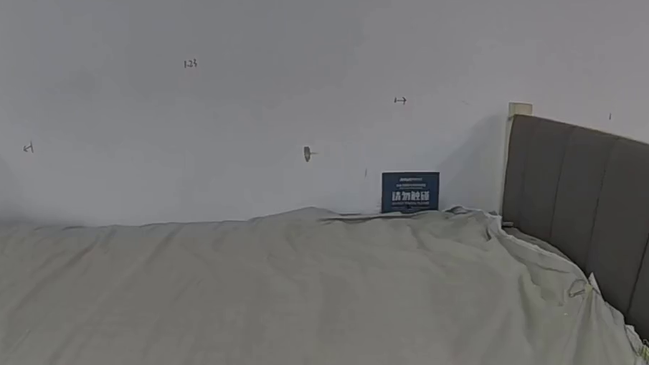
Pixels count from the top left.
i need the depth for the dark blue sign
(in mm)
Approx. 1226 millimetres.
